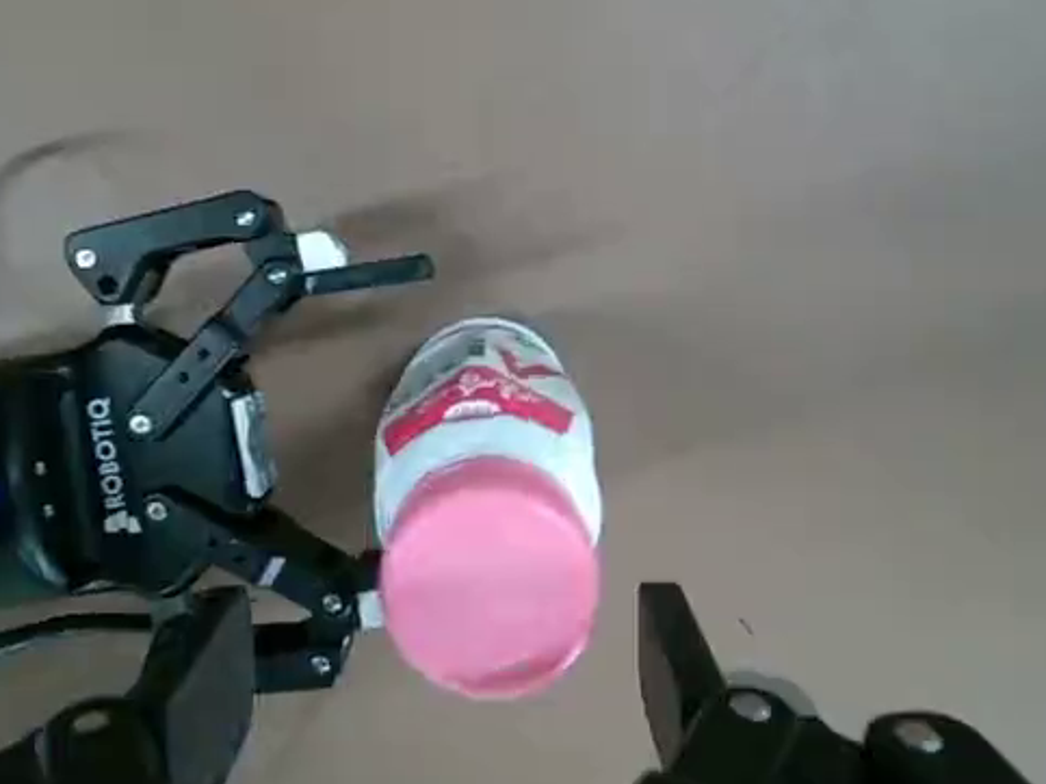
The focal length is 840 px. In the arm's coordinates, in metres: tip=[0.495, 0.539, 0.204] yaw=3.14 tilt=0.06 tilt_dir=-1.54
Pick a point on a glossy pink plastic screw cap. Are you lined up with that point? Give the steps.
Glossy pink plastic screw cap: pixel (494, 579)
Spot straight below the gripper: (450, 605)
Error right in the picture ≈ 0.009 m
Error up in the picture ≈ 0.009 m
Picture right, in the arm's axes = (cos(yaw), sin(yaw)) = (cos(3.14), sin(3.14)) = (-1.000, 0.002)
Picture up, in the arm's axes = (-sin(yaw), cos(yaw)) = (-0.002, -1.000)
Move = error right × picture right + error up × picture up = 0.009 × (-1.000, 0.002) + 0.009 × (-0.002, -1.000) = (-0.009, -0.009) m
New position = tip + move = (0.495, 0.539) + (-0.009, -0.009) = (0.486, 0.530) m
Length of the move = √((-0.009)² + (-0.009)²) = 0.013 m
Lined up (within 0.02 m)? 0.013 < 0.02, so yes
